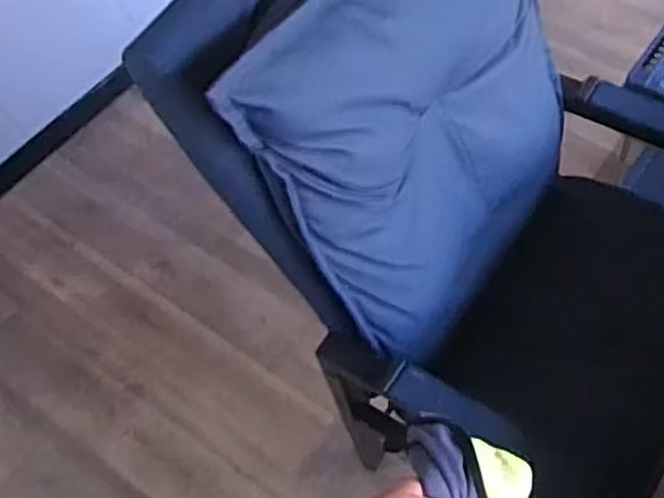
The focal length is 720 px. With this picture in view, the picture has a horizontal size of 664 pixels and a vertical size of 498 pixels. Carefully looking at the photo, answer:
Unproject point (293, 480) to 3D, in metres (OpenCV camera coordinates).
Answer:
(-0.070, 0.468, 1.485)

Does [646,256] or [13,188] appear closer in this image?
[646,256]

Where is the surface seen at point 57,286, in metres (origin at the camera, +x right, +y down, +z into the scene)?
(-0.636, 0.092, 1.881)

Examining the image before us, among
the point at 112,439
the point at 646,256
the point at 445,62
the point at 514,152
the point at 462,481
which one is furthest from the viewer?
the point at 112,439

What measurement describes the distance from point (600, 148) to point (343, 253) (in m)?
1.045

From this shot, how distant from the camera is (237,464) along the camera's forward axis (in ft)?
5.068

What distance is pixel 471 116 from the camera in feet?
2.887

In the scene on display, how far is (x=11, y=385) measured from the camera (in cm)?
174.5

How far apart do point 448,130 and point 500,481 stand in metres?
0.421

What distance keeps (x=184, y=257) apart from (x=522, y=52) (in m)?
1.156

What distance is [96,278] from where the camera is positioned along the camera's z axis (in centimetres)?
187.3

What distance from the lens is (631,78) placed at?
48.80 inches

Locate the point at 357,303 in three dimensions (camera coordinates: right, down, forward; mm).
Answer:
(32, 63, 833)

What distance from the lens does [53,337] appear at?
180.1 centimetres

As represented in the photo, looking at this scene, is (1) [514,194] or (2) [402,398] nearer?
(2) [402,398]

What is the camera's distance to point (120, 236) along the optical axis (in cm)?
192.3

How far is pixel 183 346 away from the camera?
5.738 ft

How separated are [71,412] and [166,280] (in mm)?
353

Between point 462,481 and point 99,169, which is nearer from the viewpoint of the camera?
point 462,481

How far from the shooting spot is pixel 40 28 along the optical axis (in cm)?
205.4

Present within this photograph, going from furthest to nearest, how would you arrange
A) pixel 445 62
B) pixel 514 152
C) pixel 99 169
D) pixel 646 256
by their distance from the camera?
pixel 99 169
pixel 646 256
pixel 514 152
pixel 445 62

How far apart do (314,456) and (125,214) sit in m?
0.829

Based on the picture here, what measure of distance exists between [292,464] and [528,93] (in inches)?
36.43
